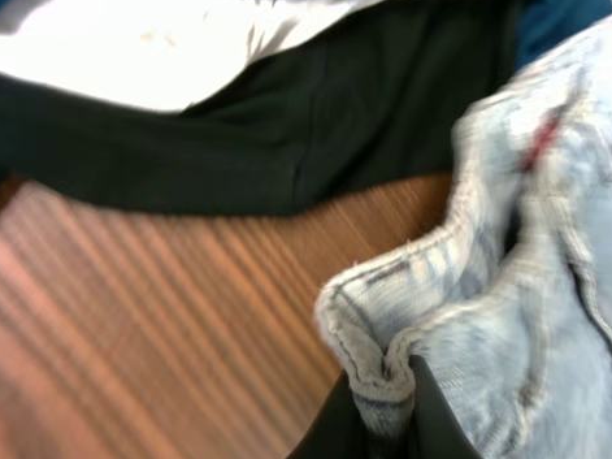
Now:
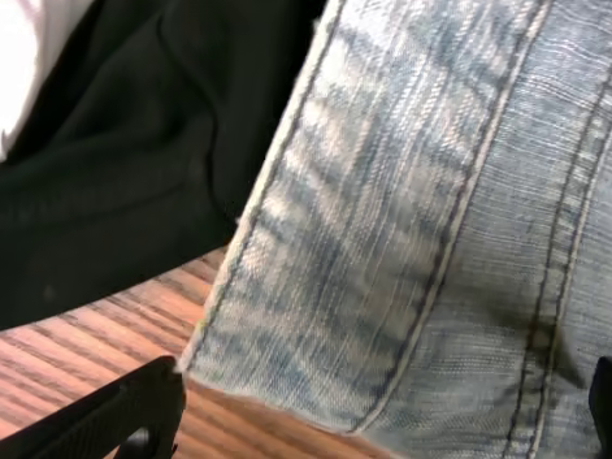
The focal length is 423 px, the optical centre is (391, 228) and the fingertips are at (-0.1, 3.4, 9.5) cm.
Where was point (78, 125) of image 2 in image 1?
[230, 115]
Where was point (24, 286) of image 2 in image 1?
[137, 188]
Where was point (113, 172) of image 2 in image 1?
[234, 149]
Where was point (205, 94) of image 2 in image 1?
[312, 134]
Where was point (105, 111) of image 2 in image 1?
[251, 116]
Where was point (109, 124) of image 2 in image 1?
[249, 123]
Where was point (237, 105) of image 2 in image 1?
[327, 148]
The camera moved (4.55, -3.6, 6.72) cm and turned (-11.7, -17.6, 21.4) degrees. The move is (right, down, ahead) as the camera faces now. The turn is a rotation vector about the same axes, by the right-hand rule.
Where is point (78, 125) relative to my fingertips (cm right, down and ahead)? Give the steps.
Match in image 1: (230, 115)
Lens distortion: small
With the camera's turn undone = (230, 115) rotated by (11.7, 17.6, -21.4) degrees = (315, 75)
Disparity in x = 315 - 78 = 237 px
Pixels from centre = 315 - 391 = -76 px
Depth = (focal length * move right - pixels from centre * move ahead) / disparity = (423 * 4.55 - (-76) * 6.72) / 237 = (1924.65 - (-510.72)) / 237 = 2435.37 / 237 = 10.3 cm
Right of the camera = (x - centre x) * depth / focal length = (78 - 391) * 10.3 / 423 = -7.6 cm
Down from the camera = (y - centre y) * depth / focal length = (125 - 228) * 10.3 / 423 = -2.5 cm
Offset = (right, down, depth) - fingertips = (-7.6, -2.5, 10.3) - (-0.1, 3.4, 9.5) = (-7.5, -5.9, 0.8) cm
Between the fingers? no
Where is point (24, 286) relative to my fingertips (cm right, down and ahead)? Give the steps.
Match in image 1: (137, 188)
Lens distortion: small
With the camera's turn undone = (137, 188) rotated by (11.7, 17.6, -21.4) degrees = (273, 175)
Disparity in x = 273 - 24 = 249 px
Pixels from centre = 273 - 391 = -118 px
Depth = (focal length * move right - pixels from centre * move ahead) / disparity = (423 * 4.55 - (-118) * 6.72) / 249 = (1924.65 - (-792.96)) / 249 = 2717.61 / 249 = 10.9 cm
Right of the camera = (x - centre x) * depth / focal length = (24 - 391) * 10.9 / 423 = -9.5 cm
Down from the camera = (y - centre y) * depth / focal length = (286 - 228) * 10.9 / 423 = 1.5 cm
Offset = (right, down, depth) - fingertips = (-9.5, 1.5, 10.9) - (-0.1, 3.4, 9.5) = (-9.4, -1.9, 1.4) cm
Between the fingers? no
